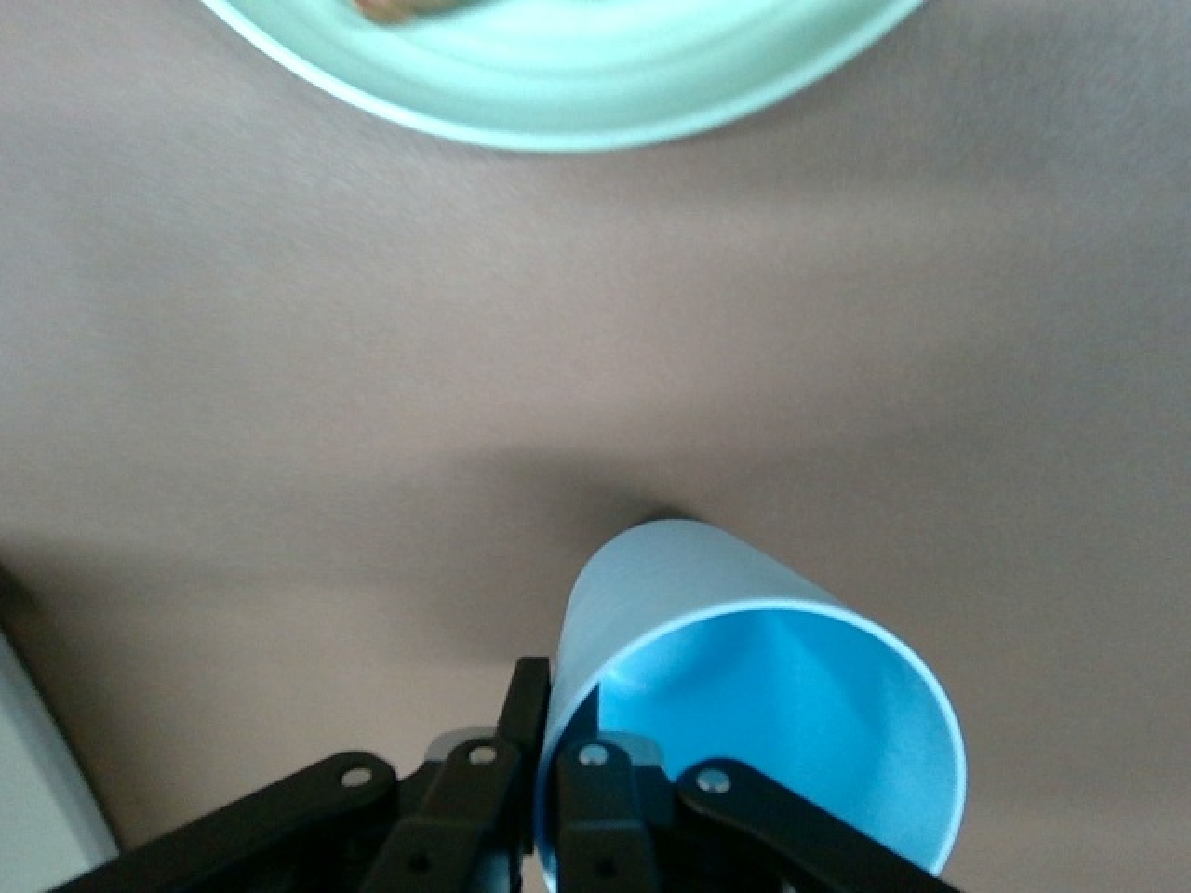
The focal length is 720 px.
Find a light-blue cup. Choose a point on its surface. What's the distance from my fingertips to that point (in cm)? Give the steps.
Where the fingertips would meet: pixel (556, 727), depth ≈ 16.4 cm
Light-blue cup: pixel (717, 655), depth ≈ 20.8 cm
Forward = object depth - fingertip depth = 20.8 - 16.4 = 4.4 cm
Right of the fingertips ≈ 4.4 cm
Down from the fingertips ≈ -0.4 cm
Distance = sqrt(forward^2 + right^2 + down^2) = sqrt(4.4^2 + 4.4^2 + (-0.4)^2) = 6.2 cm
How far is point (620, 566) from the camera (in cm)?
17.6
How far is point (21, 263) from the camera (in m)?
0.188
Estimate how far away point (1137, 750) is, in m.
0.228
